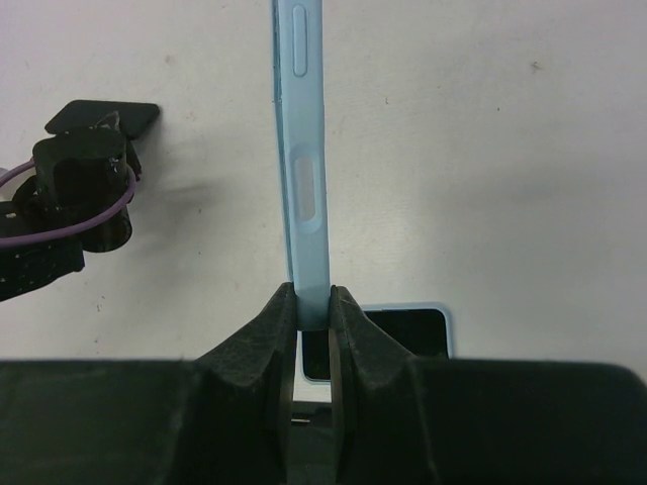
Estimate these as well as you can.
Any idea how far the surface at (x=608, y=227) is from the case located at (x=304, y=172) (centimetres)? No need to be exact. Write numbers in words.
thirty-four centimetres
Which is at less depth: the case located at (x=304, y=172) or the surface at (x=535, y=305)?
the case located at (x=304, y=172)
From where the camera stands, is the surface at (x=505, y=353) or the surface at (x=167, y=21) closer?
the surface at (x=505, y=353)
Based on this photo, what's the distance between the surface at (x=167, y=21) and the surface at (x=479, y=283) (centimetres)? No need to be exact. Write numbers in words.
fifty-three centimetres
Which sits in front relative to the camera, the surface at (x=288, y=34) or the surface at (x=479, y=283)?
the surface at (x=288, y=34)
